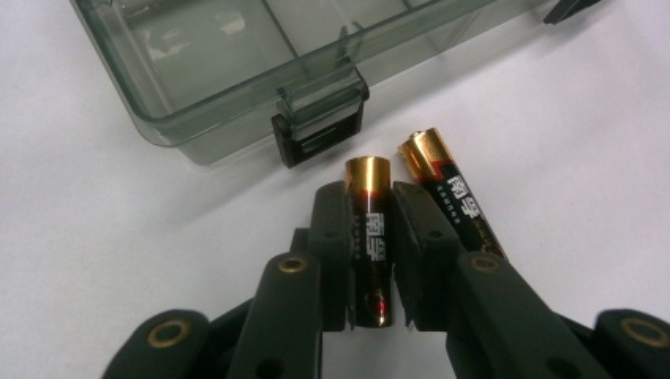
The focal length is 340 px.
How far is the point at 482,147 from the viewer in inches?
4.96

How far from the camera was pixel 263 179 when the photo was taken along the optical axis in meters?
0.111

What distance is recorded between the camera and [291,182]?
112mm

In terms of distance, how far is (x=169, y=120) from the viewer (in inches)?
2.69

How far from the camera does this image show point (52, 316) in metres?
0.095

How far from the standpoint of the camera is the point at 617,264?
12.6 cm

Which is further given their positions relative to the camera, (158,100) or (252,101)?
(158,100)

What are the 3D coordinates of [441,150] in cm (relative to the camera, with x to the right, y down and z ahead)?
(3.4, -1.2, 10.9)

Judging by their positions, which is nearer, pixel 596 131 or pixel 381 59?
pixel 381 59

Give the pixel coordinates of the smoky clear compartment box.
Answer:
[239, 103]

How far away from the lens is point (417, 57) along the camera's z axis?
116 millimetres

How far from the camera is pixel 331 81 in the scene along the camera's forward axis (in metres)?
0.084

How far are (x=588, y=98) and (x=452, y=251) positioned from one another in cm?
11.3

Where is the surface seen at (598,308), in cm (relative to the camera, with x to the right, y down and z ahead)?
(9.4, 4.3, 12.2)

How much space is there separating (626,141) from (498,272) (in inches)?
4.53

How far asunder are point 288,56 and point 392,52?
42 mm

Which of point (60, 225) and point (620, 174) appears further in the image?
point (620, 174)

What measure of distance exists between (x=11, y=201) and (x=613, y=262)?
0.200 m
